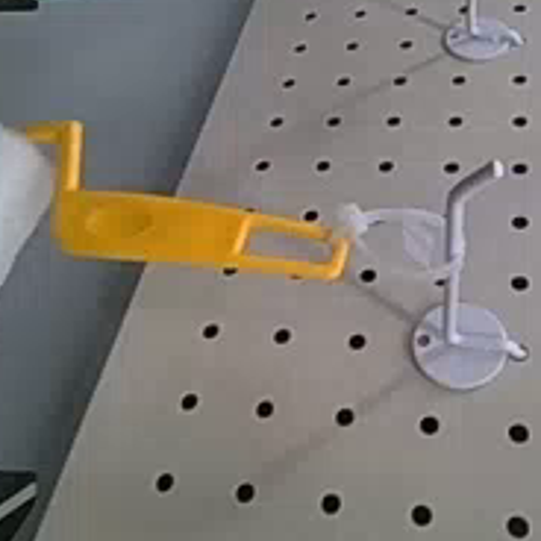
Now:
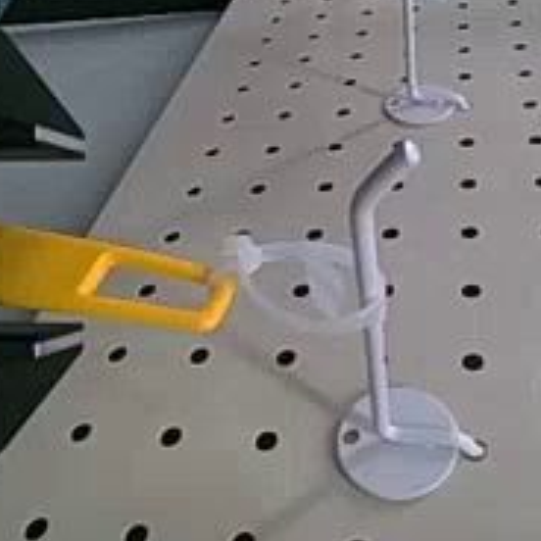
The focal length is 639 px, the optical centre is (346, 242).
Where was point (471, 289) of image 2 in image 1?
[520, 221]
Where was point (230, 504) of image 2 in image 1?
[332, 388]
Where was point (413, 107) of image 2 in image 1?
[471, 41]
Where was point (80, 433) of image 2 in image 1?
[210, 332]
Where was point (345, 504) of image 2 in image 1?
[420, 390]
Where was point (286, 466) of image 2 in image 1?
[374, 361]
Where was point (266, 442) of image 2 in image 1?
[356, 342]
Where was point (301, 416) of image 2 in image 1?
[383, 323]
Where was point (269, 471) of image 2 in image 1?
[360, 365]
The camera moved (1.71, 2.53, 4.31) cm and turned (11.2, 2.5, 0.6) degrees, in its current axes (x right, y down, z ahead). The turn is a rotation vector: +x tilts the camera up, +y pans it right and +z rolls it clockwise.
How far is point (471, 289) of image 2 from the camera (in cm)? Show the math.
Match in image 1: (520, 221)
Lens distortion: small
Corrected for the turn = (520, 221) rotated by (-11.2, -2.5, -0.6) degrees = (493, 345)
Disparity in y = 345 - 289 = 56 px
Pixels from centre = 345 - 242 = 103 px
Depth = (focal length × move down - pixels from centre × move ahead) / disparity = (639 × 2.53 - 103 × 4.31) / 56 = (1616.67 - 443.93) / 56 = 1172.74 / 56 = 20.9 cm
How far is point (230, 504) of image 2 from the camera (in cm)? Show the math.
Match in image 1: (332, 388)
Lens distortion: small
Corrected for the turn = (332, 388) rotated by (-11.2, -2.5, -0.6) degrees = (304, 528)
Disparity in x = 304 - 230 = 74 px
Pixels from centre = 304 - 346 = -42 px
Depth = (focal length × move right - pixels from centre × move ahead) / disparity = (639 × 1.71 - (-42) × 4.31) / 74 = (1092.69 - (-181.02)) / 74 = 1273.71 / 74 = 17.2 cm
